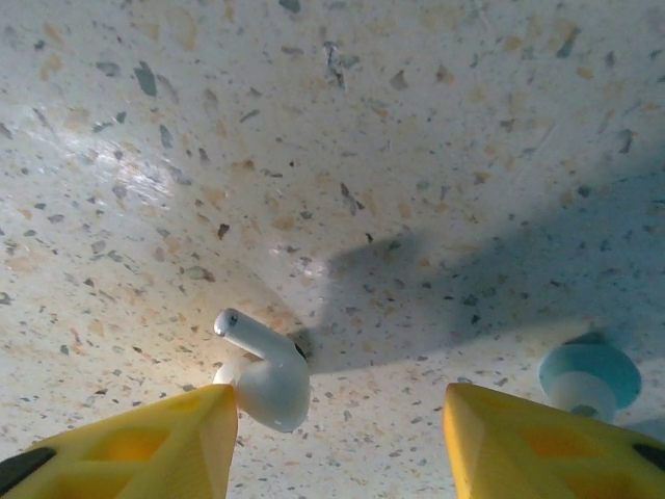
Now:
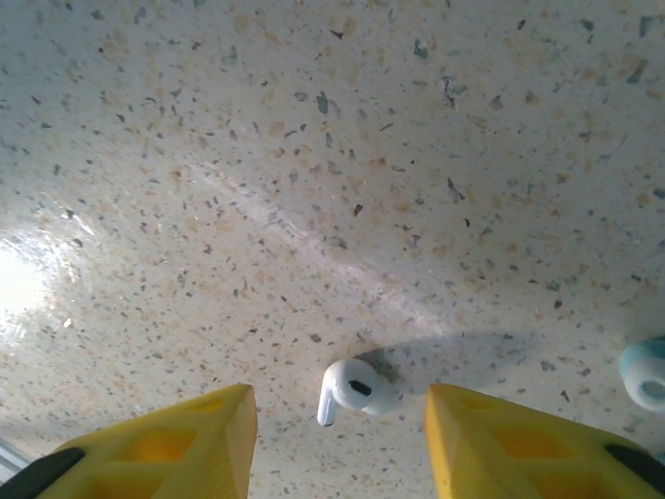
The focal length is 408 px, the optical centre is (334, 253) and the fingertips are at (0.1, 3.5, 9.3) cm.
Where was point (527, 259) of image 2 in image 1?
[441, 274]
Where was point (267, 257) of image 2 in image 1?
[102, 301]
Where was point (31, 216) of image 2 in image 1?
out of view
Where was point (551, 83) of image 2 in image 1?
[468, 55]
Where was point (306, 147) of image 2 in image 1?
[131, 147]
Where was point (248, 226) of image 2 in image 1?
[63, 262]
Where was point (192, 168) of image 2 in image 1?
out of view
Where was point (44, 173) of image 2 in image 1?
out of view
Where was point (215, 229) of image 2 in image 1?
[10, 270]
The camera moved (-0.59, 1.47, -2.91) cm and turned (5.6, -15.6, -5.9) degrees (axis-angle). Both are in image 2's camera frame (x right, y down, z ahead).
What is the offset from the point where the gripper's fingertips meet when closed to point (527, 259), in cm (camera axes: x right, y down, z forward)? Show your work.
Match in image 1: (441, 274)
Lens distortion: small
With the camera's turn undone = (441, 274) rotated by (-5.6, 15.6, 5.9) degrees = (569, 338)
Disparity in y = 338 - 259 = 79 px
Pixels from centre = 338 - 253 = 85 px
Depth = (focal length * move down - pixels from centre * move ahead) / disparity = (408 * 1.47 - 85 * (-2.91)) / 79 = (599.76 - (-247.35)) / 79 = 847.11 / 79 = 10.7 cm
Right of the camera = (x - centre x) * depth / focal length = (527 - 334) * 10.7 / 408 = 5.1 cm
Down from the camera = (y - centre y) * depth / focal length = (259 - 253) * 10.7 / 408 = 0.2 cm
From the fingertips = (right, down, depth) - fingertips = (5.1, 0.2, 10.7) - (0.1, 3.5, 9.3) = (5.0, -3.3, 1.4) cm
Is that point where the fingertips would close? no
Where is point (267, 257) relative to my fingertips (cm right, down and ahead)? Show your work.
Match in image 1: (102, 301)
Lens distortion: small
With the camera's turn undone = (102, 301) rotated by (-5.6, 15.6, 5.9) degrees = (225, 318)
Disparity in y = 318 - 257 = 61 px
Pixels from centre = 318 - 253 = 65 px
Depth = (focal length * move down - pixels from centre * move ahead) / disparity = (408 * 1.47 - 65 * (-2.91)) / 61 = (599.76 - (-189.15)) / 61 = 788.91 / 61 = 12.9 cm
Right of the camera = (x - centre x) * depth / focal length = (267 - 334) * 12.9 / 408 = -2.1 cm
Down from the camera = (y - centre y) * depth / focal length = (257 - 253) * 12.9 / 408 = 0.1 cm
From the fingertips = (right, down, depth) - fingertips = (-2.1, 0.1, 12.9) - (0.1, 3.5, 9.3) = (-2.2, -3.4, 3.6) cm
Is that point where the fingertips would close? no
